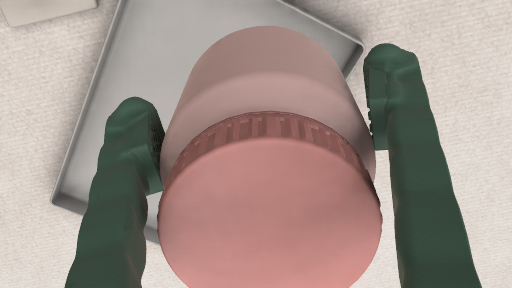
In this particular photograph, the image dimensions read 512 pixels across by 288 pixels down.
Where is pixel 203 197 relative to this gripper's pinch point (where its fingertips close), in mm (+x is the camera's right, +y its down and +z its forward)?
(-15, 30, -60)

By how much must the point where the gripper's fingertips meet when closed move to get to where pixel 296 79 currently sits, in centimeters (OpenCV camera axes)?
(1.0, -0.2, -4.5)

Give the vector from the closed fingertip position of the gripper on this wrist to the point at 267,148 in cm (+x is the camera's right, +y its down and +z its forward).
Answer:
(0.1, 1.7, -6.7)

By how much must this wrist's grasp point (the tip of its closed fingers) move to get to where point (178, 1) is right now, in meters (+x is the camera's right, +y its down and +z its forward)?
(-0.081, -0.129, 0.285)

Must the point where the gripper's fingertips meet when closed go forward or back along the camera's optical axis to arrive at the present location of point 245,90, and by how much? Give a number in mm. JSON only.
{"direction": "back", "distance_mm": 47}

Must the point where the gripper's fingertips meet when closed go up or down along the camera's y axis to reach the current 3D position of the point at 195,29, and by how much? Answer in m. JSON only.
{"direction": "up", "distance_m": 0.104}

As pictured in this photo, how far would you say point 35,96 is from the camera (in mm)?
512

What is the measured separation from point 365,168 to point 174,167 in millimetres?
53

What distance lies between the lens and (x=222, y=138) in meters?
0.109

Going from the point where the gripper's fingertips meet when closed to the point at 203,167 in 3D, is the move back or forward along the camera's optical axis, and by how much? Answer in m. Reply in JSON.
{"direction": "back", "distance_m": 0.064}

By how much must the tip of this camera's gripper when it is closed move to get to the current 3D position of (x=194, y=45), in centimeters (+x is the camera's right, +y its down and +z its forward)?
(-6.7, -8.9, 30.7)

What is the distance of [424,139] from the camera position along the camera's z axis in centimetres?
11.0

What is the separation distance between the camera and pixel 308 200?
0.370 ft

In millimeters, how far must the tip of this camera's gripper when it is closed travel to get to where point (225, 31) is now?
318

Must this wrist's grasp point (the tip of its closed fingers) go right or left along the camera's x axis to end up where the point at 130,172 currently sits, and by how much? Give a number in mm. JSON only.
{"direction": "left", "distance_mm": 38}

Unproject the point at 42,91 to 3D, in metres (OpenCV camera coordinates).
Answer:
(-0.242, -0.060, 0.509)

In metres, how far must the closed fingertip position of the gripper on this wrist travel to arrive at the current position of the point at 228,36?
0.029

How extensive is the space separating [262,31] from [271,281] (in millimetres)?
92

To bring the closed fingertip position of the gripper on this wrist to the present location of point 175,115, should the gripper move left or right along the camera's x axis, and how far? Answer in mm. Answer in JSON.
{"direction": "left", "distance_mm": 26}

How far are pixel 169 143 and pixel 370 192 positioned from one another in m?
0.061
